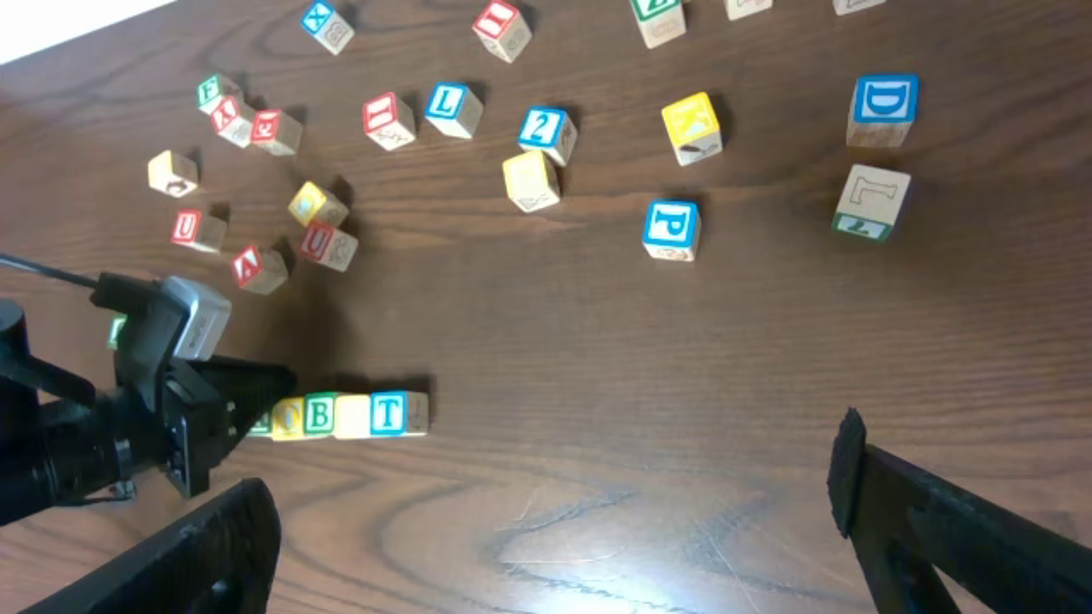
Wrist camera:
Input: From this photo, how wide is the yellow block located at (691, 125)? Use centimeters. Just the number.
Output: 2.9
